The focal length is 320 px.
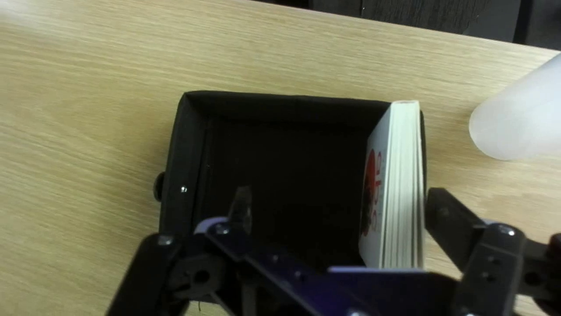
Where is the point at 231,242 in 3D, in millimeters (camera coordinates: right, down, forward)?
(-16, 28, 107)

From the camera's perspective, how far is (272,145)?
0.280 m

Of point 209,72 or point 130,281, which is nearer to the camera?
point 130,281

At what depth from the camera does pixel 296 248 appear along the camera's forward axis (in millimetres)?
268

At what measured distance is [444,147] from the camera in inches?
10.55

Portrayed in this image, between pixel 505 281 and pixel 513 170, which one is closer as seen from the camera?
pixel 505 281

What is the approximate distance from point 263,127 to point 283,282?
209 mm

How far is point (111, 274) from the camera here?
292mm

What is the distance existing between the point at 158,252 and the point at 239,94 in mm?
141

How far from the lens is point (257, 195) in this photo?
0.909 feet

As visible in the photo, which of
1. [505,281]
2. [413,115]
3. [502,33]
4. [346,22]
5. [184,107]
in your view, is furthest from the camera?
[502,33]

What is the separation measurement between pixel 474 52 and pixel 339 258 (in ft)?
0.681

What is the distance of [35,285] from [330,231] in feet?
0.911

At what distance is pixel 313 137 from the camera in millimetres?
276

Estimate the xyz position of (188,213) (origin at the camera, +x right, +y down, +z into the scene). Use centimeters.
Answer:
(-7.6, 4.5, 26.7)

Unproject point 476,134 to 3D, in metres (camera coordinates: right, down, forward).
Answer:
(0.154, -0.019, 0.253)

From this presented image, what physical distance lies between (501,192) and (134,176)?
0.316m

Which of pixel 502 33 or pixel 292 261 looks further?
pixel 502 33

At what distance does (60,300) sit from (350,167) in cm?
28.9

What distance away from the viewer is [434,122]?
271mm

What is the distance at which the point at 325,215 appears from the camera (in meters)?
0.268

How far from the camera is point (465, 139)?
26.6cm

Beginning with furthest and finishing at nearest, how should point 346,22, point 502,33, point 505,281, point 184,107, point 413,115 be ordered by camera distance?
point 502,33
point 346,22
point 184,107
point 413,115
point 505,281
